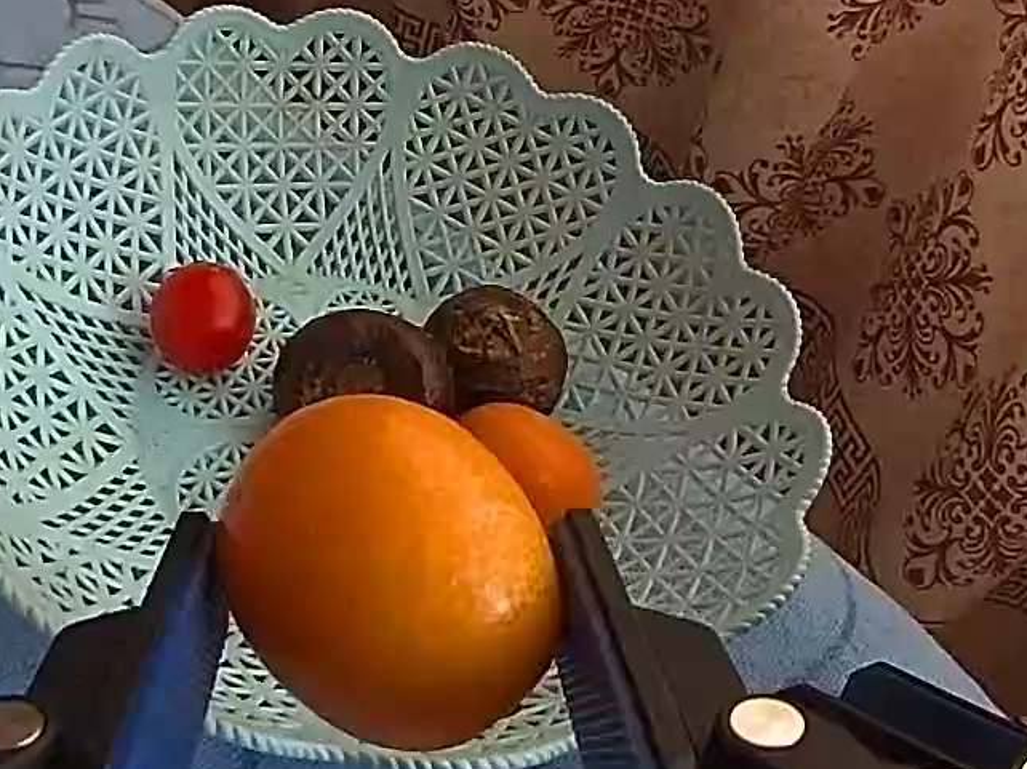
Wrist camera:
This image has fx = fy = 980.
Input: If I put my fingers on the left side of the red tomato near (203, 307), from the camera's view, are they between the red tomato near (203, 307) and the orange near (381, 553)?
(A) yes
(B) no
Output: (B)
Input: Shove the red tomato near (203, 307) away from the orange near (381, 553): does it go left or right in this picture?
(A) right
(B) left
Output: (B)
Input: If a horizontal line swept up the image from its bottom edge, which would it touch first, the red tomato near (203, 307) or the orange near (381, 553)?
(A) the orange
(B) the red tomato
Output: (A)
